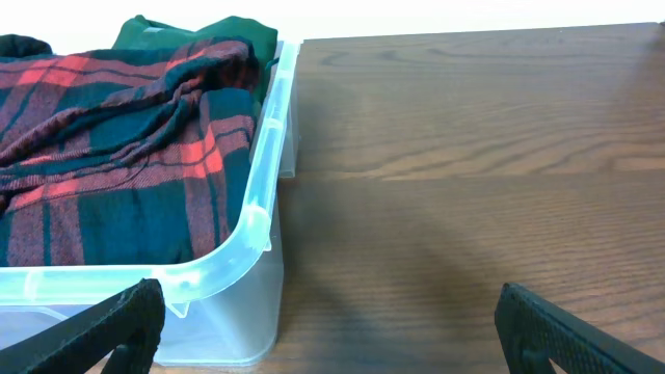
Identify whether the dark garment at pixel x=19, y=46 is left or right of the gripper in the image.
Left.
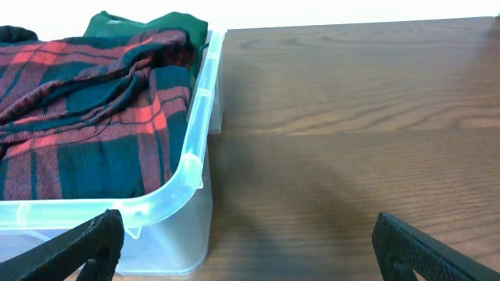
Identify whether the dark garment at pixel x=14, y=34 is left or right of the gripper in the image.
Left.
